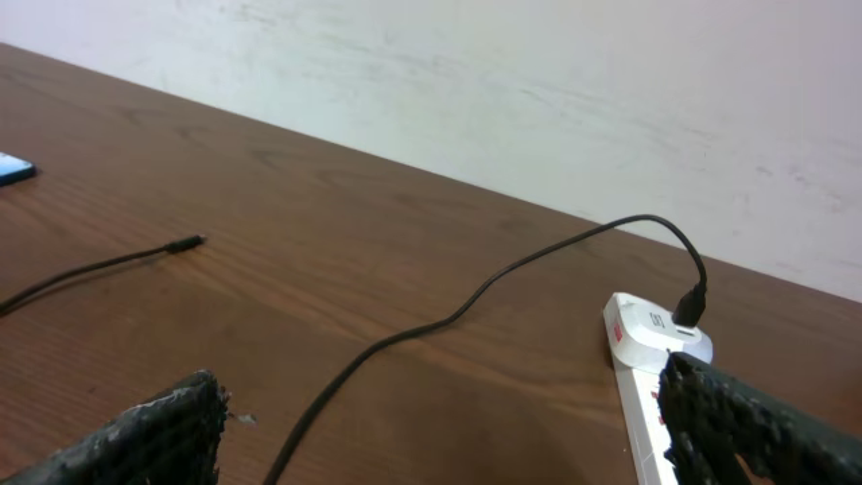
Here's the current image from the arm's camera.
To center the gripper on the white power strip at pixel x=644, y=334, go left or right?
right

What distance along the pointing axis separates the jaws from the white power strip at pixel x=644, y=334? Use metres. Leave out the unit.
0.195

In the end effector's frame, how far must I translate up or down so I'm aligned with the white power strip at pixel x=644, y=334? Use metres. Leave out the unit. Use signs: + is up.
-0.127

